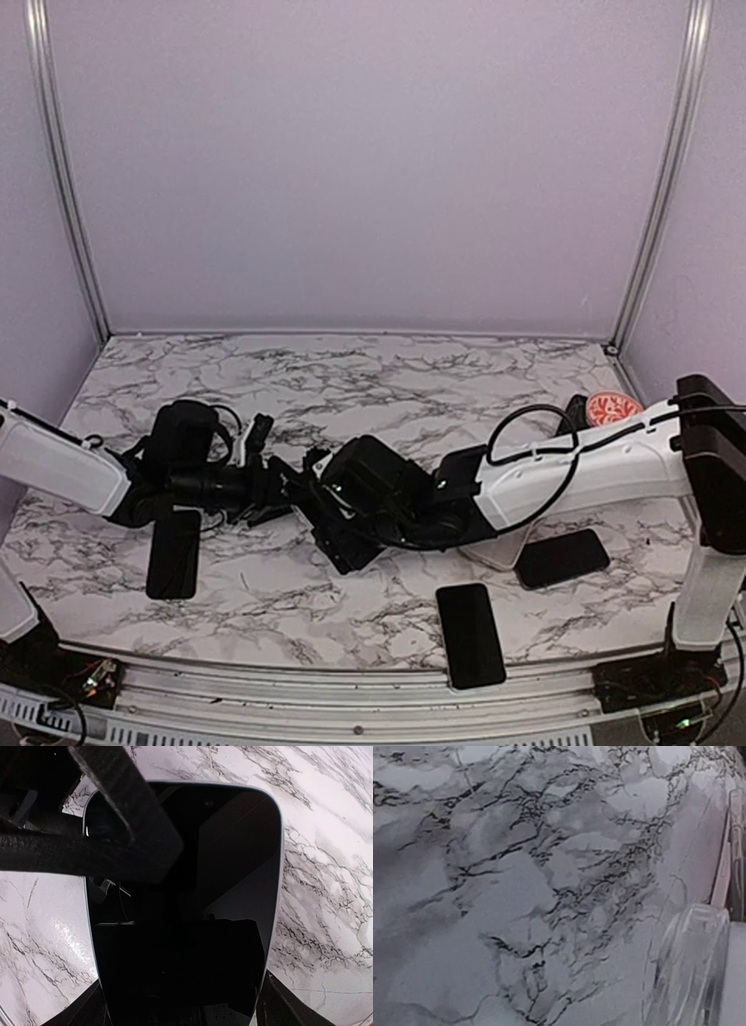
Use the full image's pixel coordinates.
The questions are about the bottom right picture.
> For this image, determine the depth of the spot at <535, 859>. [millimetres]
Around 175 mm.
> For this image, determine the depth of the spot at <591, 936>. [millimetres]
Around 195 mm.
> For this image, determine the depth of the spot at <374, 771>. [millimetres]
Around 125 mm.
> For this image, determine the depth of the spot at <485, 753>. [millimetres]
Around 161 mm.
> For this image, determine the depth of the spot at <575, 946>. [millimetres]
Around 186 mm.
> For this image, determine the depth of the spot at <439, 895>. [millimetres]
Around 139 mm.
